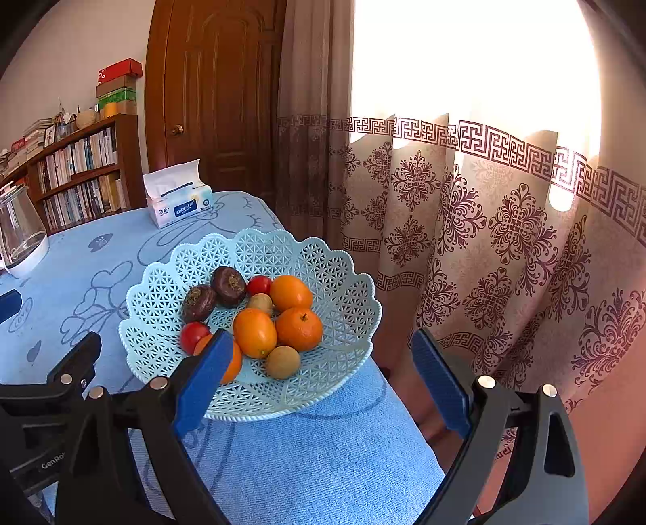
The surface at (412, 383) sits 0.513 meters from the camera.
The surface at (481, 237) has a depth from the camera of 0.331 meters.
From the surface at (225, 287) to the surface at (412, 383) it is 0.496 meters.
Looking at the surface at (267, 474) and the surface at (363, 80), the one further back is the surface at (363, 80).
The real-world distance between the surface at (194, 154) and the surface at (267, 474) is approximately 1.478 meters.
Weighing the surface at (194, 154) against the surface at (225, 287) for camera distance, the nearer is the surface at (225, 287).
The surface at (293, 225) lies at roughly 1.153 meters from the camera.
